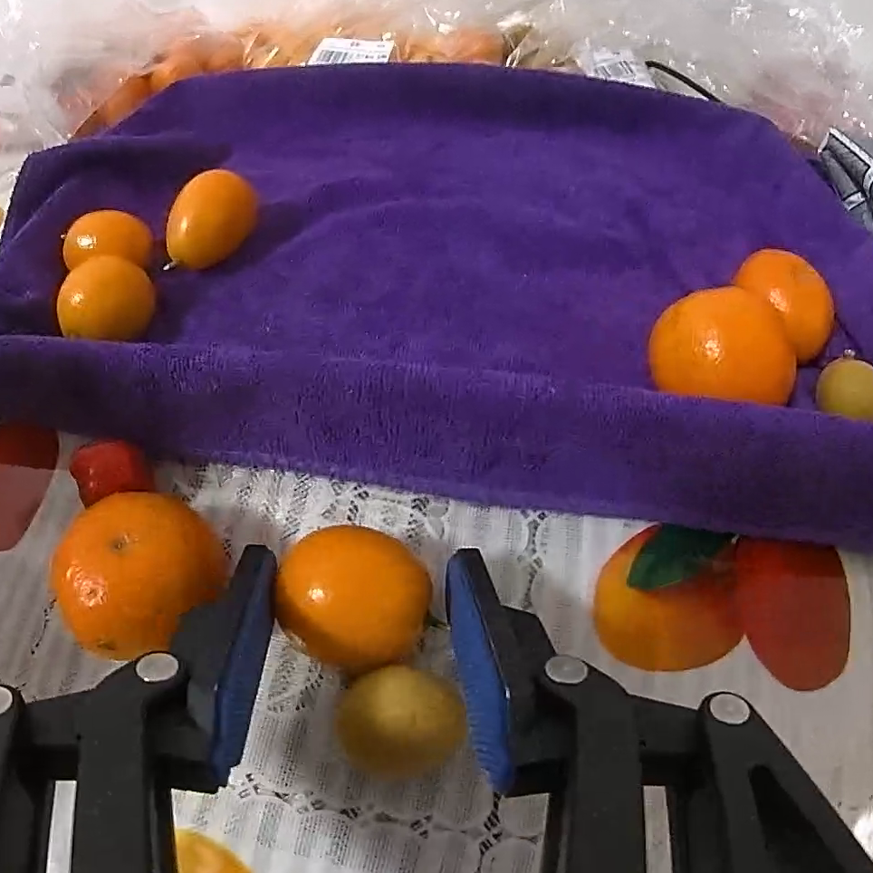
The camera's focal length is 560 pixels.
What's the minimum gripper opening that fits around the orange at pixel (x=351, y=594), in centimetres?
3.4 centimetres.

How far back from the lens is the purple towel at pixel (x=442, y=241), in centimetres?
19.6 centimetres.

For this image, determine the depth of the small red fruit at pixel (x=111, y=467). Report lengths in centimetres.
13.3 centimetres.

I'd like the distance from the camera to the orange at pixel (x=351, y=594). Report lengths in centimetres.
10.5 centimetres.

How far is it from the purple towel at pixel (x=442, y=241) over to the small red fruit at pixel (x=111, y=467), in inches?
5.4 inches.

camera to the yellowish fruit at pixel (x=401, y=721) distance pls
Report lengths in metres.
0.095 metres.

